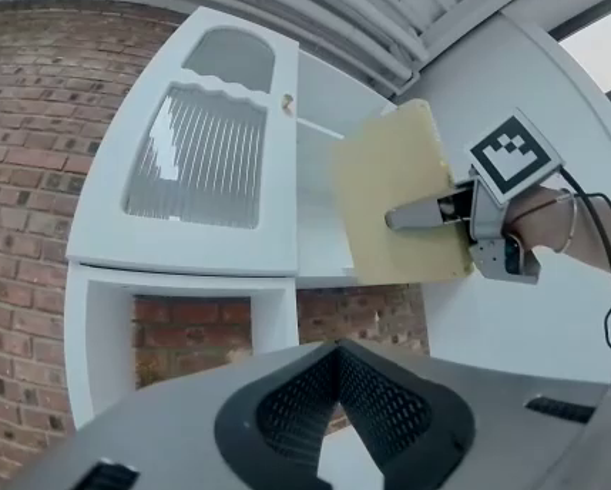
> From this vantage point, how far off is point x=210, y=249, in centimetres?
26.8 centimetres.
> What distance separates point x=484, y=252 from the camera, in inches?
It's about 6.5 inches away.
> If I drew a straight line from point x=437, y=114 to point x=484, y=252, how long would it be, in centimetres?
~136.5 centimetres
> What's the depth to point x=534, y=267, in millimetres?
Roughly 144 millimetres from the viewpoint.
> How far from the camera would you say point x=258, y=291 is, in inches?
Its depth is about 12.7 inches.
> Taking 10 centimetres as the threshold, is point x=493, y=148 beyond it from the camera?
Yes.
